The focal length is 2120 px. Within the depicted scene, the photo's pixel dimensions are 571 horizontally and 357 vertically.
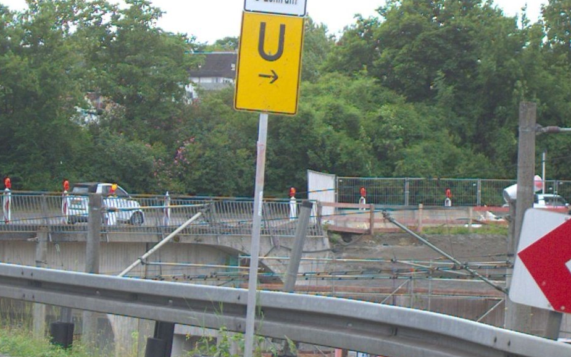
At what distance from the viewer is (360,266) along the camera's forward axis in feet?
232

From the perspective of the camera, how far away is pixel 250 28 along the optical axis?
13054 millimetres

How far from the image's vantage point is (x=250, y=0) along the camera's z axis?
42.9ft

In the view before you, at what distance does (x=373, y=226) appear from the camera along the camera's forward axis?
7546 cm

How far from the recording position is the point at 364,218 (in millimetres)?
72449

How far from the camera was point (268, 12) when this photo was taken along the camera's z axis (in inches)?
516

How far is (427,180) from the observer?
76.8 meters

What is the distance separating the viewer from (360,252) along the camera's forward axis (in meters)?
71.2
